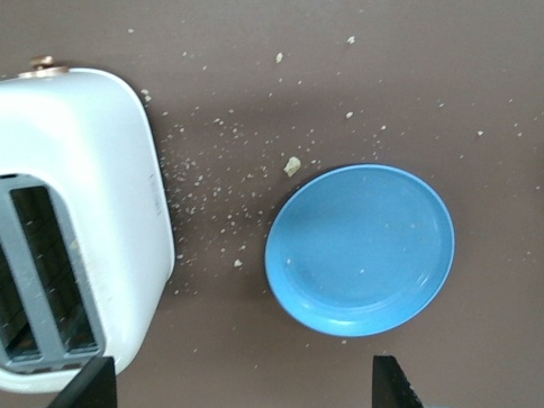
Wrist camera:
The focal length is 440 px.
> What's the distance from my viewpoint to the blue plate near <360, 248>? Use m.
Around 0.471m.
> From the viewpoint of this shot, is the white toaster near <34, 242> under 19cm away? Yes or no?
No.
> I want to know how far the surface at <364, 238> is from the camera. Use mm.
Around 466mm.
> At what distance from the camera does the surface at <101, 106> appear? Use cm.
Around 31.3cm.
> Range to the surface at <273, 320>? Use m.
Around 0.505m.
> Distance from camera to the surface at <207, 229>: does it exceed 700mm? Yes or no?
No.
